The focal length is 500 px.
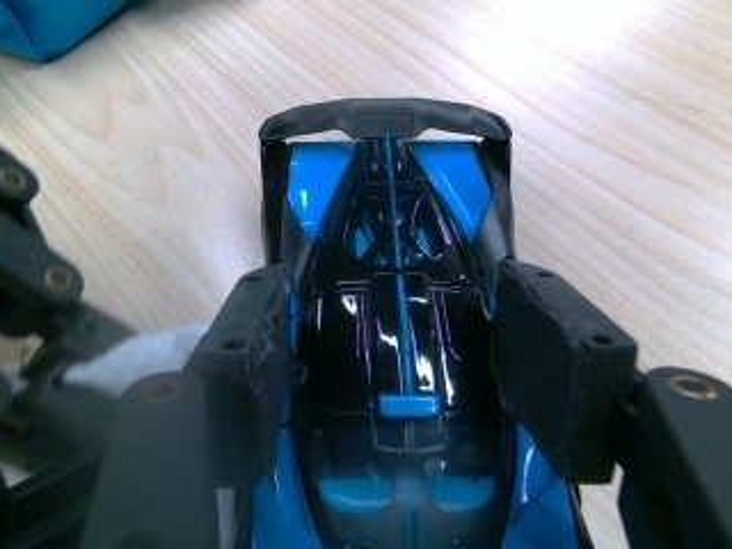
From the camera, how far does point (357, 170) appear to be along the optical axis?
0.132m

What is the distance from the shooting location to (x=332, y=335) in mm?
104

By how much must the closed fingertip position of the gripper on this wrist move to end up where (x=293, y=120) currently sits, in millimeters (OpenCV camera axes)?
(-25, -48, 21)

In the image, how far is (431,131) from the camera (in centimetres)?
13.8

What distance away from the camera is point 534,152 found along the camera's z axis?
0.178 m

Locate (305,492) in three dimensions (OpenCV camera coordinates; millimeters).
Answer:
(-12, 42, 95)

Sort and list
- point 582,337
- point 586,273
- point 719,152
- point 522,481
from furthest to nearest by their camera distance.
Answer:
point 719,152 → point 586,273 → point 522,481 → point 582,337

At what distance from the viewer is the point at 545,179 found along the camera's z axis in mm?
171

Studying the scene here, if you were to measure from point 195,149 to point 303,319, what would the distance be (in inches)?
3.94

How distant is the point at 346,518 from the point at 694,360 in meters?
0.105

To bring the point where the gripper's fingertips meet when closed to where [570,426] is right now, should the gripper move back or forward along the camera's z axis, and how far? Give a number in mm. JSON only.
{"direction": "back", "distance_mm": 41}

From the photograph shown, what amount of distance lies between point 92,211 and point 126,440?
0.446 ft

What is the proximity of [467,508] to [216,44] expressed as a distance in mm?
200

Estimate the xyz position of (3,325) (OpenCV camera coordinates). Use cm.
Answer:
(-7.2, 1.0, 9.6)

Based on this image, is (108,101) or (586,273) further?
(108,101)

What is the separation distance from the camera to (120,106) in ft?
0.611

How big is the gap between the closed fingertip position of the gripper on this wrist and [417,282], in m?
0.009

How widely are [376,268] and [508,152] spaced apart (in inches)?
2.06

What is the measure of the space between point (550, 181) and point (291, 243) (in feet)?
0.320

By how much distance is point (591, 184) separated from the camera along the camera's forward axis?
0.558 ft

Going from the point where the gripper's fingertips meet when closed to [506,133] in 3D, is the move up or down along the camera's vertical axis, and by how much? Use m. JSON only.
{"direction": "up", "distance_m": 0.044}

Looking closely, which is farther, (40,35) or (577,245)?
(40,35)

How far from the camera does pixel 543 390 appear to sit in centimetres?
7.8

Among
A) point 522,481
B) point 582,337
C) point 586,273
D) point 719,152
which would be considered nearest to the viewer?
point 582,337

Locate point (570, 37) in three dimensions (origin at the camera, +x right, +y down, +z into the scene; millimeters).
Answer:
(88, -102, 215)

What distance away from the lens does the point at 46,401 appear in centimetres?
8.1
